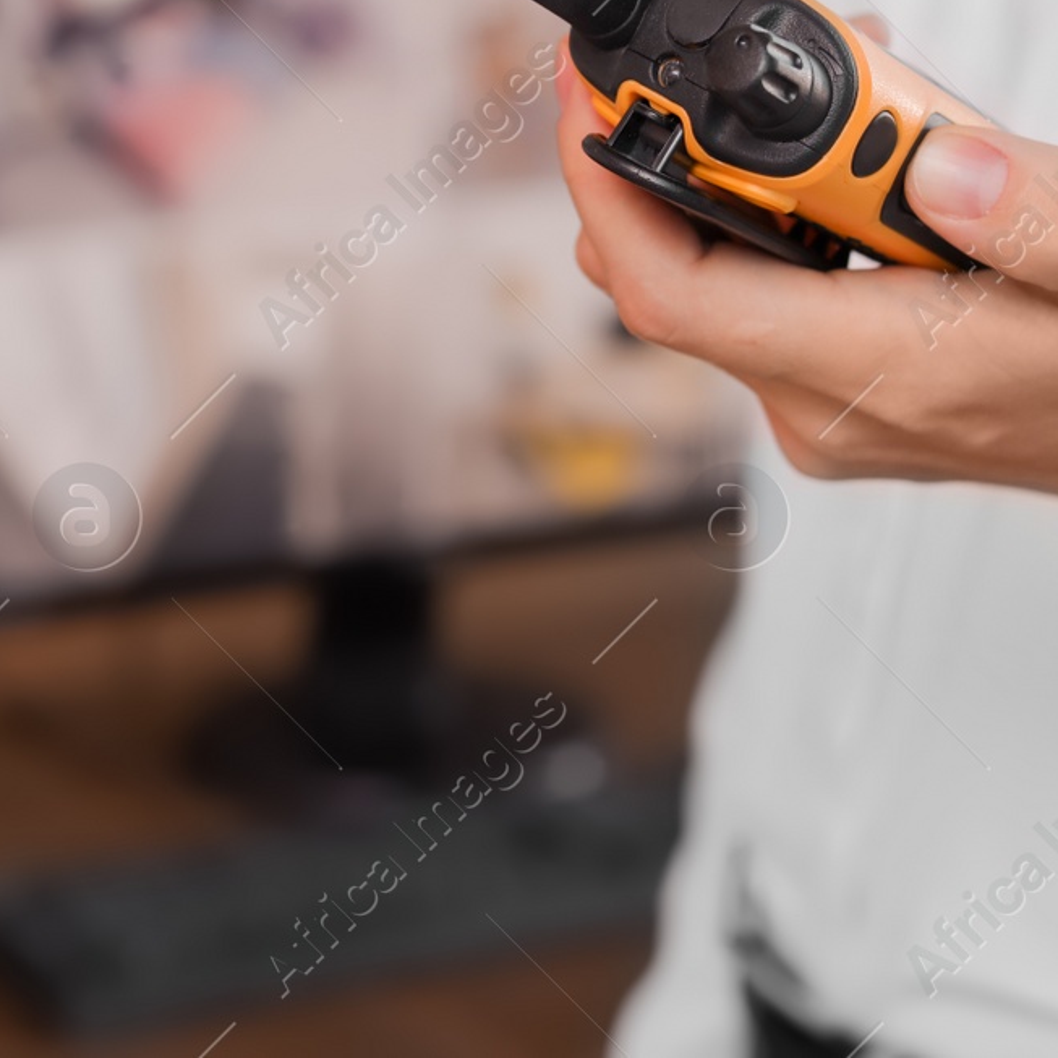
- How far is it from the keyboard at x=289, y=880 over to the computer monitor at x=226, y=242?
(A) 6.9 ft (B) 3.6 ft (C) 1.8 ft (D) 0.9 ft
- D
